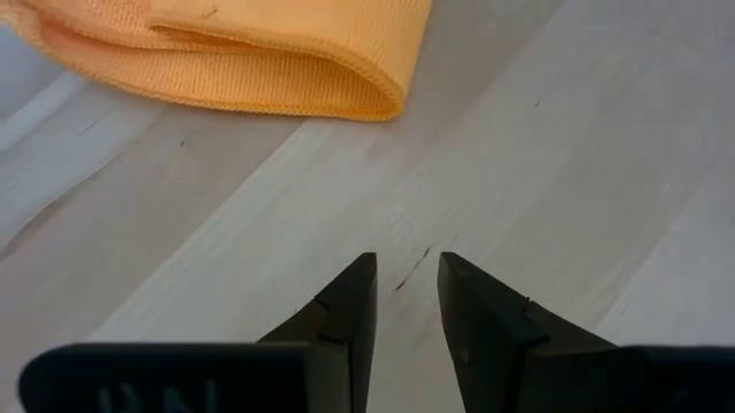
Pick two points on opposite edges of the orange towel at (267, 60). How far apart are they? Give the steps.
Actual size ≈ 13.6 cm
Edge pixels: (57, 60), (415, 60)
Apparent size = 415 - 57 = 358 px
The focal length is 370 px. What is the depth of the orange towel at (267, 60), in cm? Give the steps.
Distance from the camera = focal length · actual size / apparent size = 370 · 13.6 / 358 = 14.1 cm
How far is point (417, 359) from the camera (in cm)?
13.1
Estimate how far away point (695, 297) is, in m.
0.138
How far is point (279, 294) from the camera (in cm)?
13.5
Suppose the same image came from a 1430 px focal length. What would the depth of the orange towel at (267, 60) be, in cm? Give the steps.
Distance from the camera = focal length · actual size / apparent size = 1430 · 13.6 / 358 = 54.3 cm
